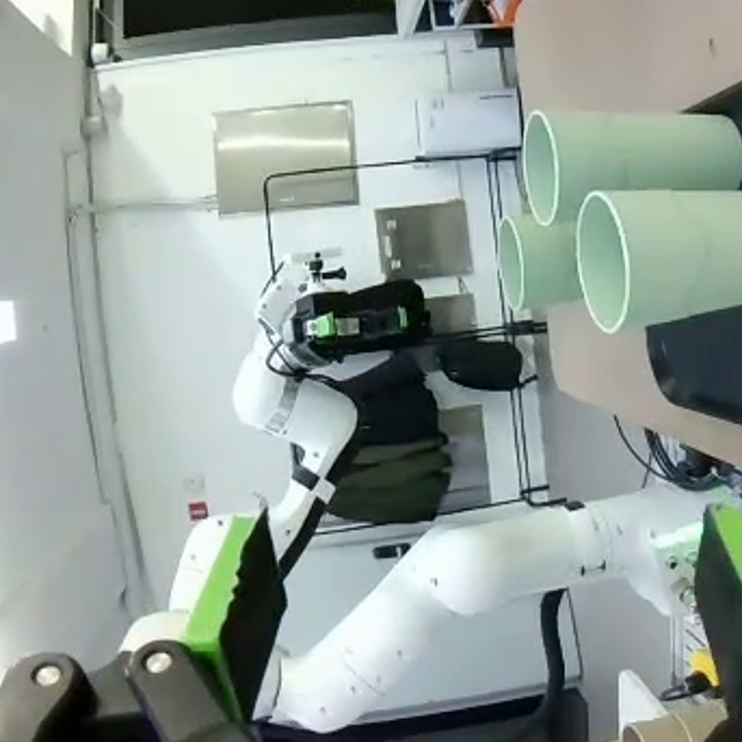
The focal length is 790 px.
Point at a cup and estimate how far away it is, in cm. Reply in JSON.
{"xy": [667, 256], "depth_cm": 43.4}
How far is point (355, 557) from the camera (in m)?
4.205
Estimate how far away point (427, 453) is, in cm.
408.3
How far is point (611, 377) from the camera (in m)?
0.942
